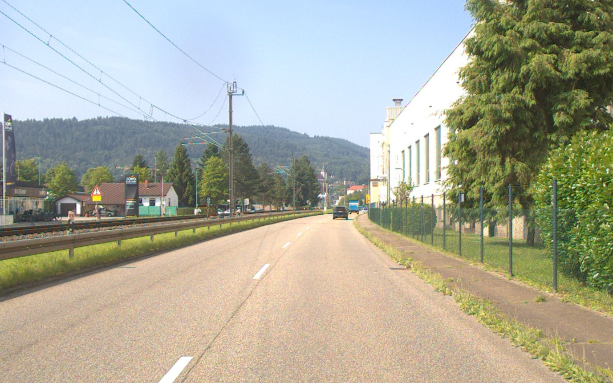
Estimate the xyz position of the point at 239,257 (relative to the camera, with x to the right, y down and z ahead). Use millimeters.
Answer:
(-2001, 1890, 21674)

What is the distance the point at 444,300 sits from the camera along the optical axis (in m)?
12.2

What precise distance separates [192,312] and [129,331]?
60.8 inches

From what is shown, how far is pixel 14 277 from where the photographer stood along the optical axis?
12.7m

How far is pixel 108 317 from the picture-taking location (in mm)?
9851

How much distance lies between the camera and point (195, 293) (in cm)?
1260

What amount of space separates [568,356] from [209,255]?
16500 millimetres

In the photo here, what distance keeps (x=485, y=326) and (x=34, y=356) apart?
558 centimetres

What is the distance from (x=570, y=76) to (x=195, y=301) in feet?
37.1

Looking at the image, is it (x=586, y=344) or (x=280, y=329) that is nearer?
(x=586, y=344)

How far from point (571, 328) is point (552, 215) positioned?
4.26m

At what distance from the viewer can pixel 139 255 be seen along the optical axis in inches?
796

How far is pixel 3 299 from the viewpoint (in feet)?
37.9

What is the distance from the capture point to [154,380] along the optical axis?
6342 mm

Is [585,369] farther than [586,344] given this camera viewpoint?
No

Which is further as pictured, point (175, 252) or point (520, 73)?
point (175, 252)

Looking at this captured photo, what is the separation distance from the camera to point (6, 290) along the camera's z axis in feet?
39.3

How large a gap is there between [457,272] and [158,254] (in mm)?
9945

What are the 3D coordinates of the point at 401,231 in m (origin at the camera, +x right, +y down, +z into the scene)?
(4.87, 1.95, 36.58)

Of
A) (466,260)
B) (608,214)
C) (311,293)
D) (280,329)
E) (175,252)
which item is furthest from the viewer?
(175,252)

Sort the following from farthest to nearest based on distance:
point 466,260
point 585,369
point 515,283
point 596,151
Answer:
1. point 466,260
2. point 515,283
3. point 596,151
4. point 585,369

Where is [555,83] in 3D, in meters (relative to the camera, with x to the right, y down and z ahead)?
(6.28, -2.60, 18.01)

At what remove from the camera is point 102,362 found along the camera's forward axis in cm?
705
